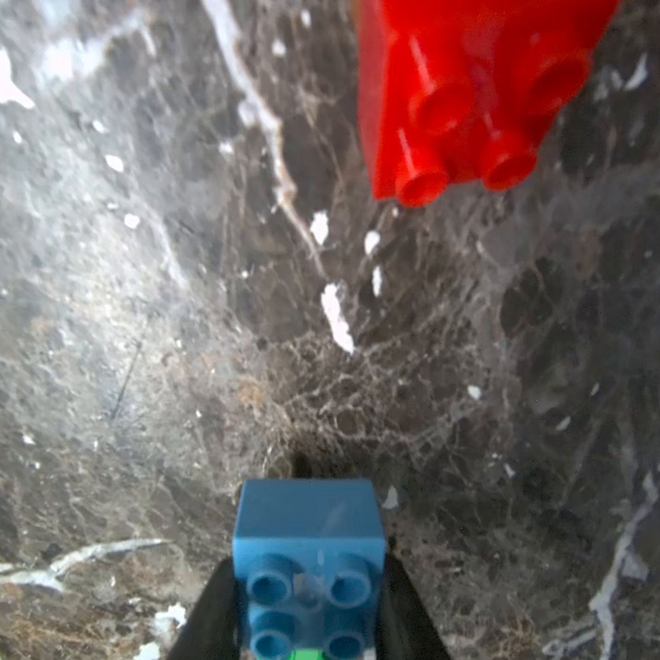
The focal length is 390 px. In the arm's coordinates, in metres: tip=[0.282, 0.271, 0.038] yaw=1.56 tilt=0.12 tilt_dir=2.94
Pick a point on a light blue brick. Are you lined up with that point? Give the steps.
Light blue brick: at (311, 539)
Spot straight below the gripper: (303, 577)
Offset right in the image: about 0.001 m
Offset up in the image: about 0.019 m
Image right, in the arm's axes = (cos(yaw), sin(yaw)) = (cos(1.56), sin(1.56)) = (0.011, 1.000)
Image up, in the arm's axes = (-sin(yaw), cos(yaw)) = (-1.000, 0.011)
Move = offset right * image right + offset up * image up = 0.001 * (0.011, 1.000) + 0.019 * (-1.000, 0.011) = (-0.019, 0.001) m
Goal = tip + move = (0.282, 0.271) + (-0.019, 0.001) = (0.263, 0.272) m
Length of the move = sqrt((-0.019)^2 + 0.001^2) = 0.019 m
Lined up (within 0.02 m)? 0.019 < 0.02, so yes
